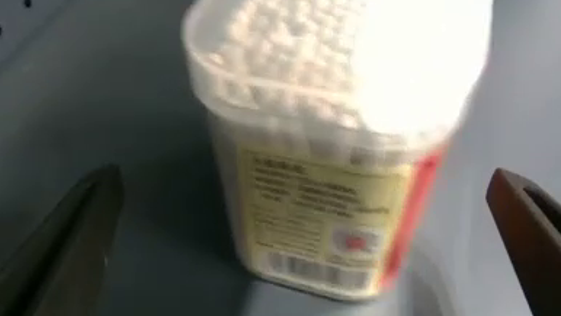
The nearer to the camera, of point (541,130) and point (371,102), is point (371,102).
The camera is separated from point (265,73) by 4 in.
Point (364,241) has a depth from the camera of 5 in.
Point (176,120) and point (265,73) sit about 5 in from each other.
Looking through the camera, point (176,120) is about 8 in away.
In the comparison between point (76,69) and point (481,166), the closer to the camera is point (481,166).
